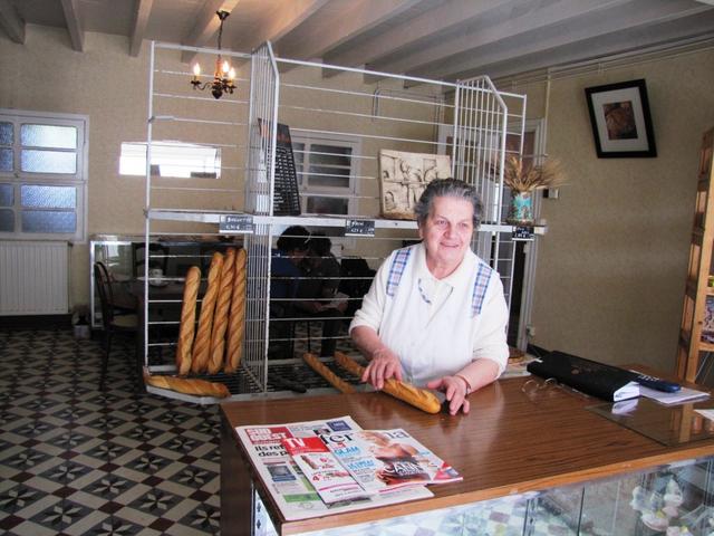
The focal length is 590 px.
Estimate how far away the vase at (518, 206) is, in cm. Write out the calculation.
Endpoints: (520, 192), (520, 225)
Physical size ~ 16.4 cm
Apparent size = 225 - 192 = 33 px
Depth = focal length * physical size / apparent size = 590 * 16.4 / 33 = 293.2 cm
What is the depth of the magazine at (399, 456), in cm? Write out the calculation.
Endpoints: (321, 435), (461, 479)
Physical size ~ 29.1 cm
Apparent size = sqrt((461 - 321)**2 + (479 - 435)**2) = 147 px
Depth = focal length * physical size / apparent size = 590 * 29.1 / 147 = 116.8 cm
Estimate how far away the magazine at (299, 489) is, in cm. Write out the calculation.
Endpoints: (235, 428), (433, 494)
Physical size ~ 38.2 cm
Apparent size = sqrt((433 - 235)**2 + (494 - 428)**2) = 209 px
Depth = focal length * physical size / apparent size = 590 * 38.2 / 209 = 107.8 cm
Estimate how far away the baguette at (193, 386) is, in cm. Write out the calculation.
Endpoints: (145, 380), (230, 392)
Physical size ~ 31.4 cm
Apparent size = sqrt((230 - 145)**2 + (392 - 380)**2) = 86 px
Depth = focal length * physical size / apparent size = 590 * 31.4 / 86 = 215.4 cm
